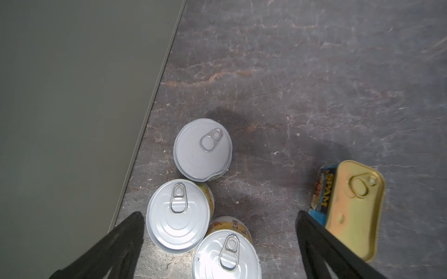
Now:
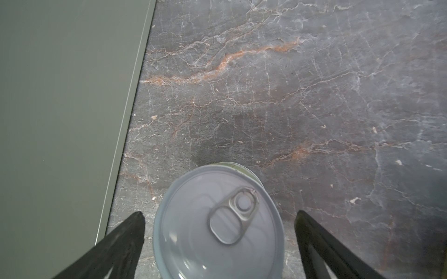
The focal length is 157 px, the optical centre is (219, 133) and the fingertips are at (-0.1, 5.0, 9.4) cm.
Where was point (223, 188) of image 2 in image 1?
[208, 128]
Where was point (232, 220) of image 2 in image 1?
[211, 141]
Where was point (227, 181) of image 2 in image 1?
[210, 126]
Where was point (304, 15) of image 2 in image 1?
[257, 57]
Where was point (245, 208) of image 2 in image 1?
[217, 137]
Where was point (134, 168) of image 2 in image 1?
[153, 133]
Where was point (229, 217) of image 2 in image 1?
[210, 140]
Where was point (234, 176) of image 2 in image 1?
[214, 124]
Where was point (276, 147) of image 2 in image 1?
[238, 125]
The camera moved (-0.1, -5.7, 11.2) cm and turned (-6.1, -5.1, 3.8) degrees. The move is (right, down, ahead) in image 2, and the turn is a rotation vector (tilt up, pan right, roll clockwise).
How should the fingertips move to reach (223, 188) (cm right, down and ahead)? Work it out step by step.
In image 1: (208, 128)
Lens distortion: small
Without the rotation = (208, 128) rotated by (6.1, 5.1, -3.8) degrees = (221, 111)
Disparity in y = 111 - 188 = -77 px
Pixels from centre = 111 - 133 = -22 px
Depth = (focal length × move down - pixels from centre × move ahead) / disparity = (157 × (-5.7) - (-22) × 11.2) / (-77) = (-894.9 - (-246.4)) / (-77) = -648.5 / (-77) = 8.4 cm
Right of the camera ≈ 0.2 cm
Down from the camera ≈ 2.8 cm
Offset = (right, down, depth) - fingertips = (0.2, 2.8, 8.4) - (-0.1, 5.0, 9.4) = (0.3, -2.2, -1.0) cm
Between the fingers? no
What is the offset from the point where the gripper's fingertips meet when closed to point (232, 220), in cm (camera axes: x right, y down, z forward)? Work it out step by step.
In image 1: (211, 141)
Lens distortion: small
Without the rotation = (211, 141) rotated by (6.1, 5.1, -3.8) degrees = (225, 124)
Disparity in y = 124 - 220 = -96 px
Pixels from centre = 124 - 133 = -9 px
Depth = (focal length × move down - pixels from centre × move ahead) / disparity = (157 × (-5.7) - (-9) × 11.2) / (-96) = (-894.9 - (-100.8)) / (-96) = -794.1 / (-96) = 8.3 cm
Right of the camera ≈ 0.7 cm
Down from the camera ≈ 4.3 cm
Offset = (right, down, depth) - fingertips = (0.7, 4.3, 8.3) - (-0.1, 5.0, 9.4) = (0.8, -0.7, -1.1) cm
Between the fingers? maybe
